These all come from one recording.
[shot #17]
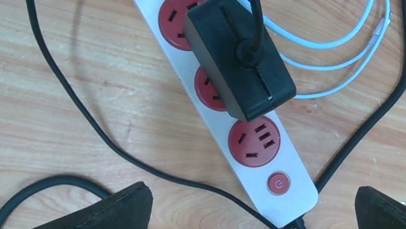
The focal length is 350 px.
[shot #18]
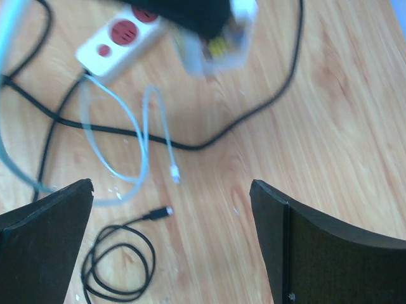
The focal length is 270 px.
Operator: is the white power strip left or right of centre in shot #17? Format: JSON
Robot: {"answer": "right"}
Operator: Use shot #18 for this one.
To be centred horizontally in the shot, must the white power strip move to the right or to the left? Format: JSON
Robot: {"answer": "right"}
